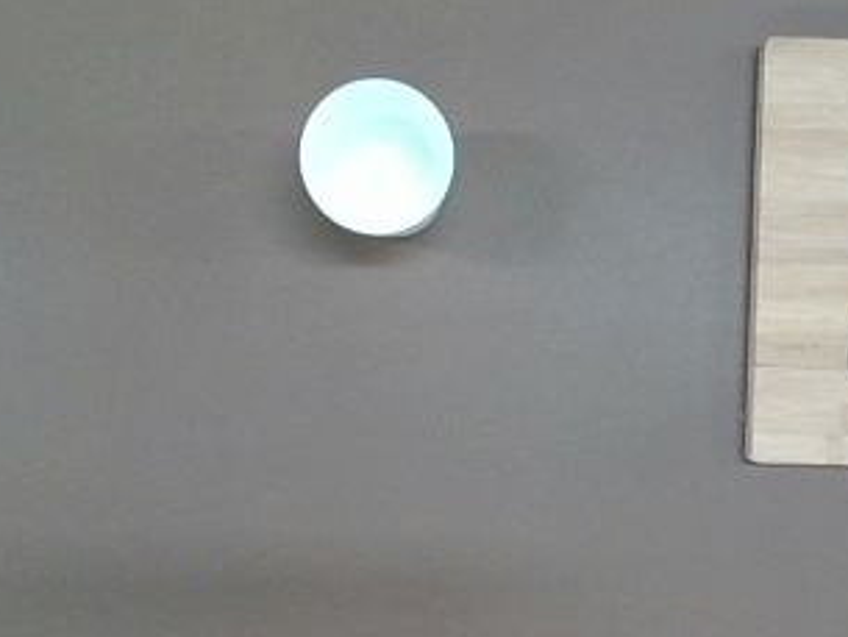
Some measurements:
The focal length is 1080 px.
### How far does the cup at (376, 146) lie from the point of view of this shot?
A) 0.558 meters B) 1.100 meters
A) 0.558 meters

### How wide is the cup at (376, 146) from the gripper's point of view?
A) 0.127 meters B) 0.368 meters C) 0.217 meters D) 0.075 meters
D) 0.075 meters

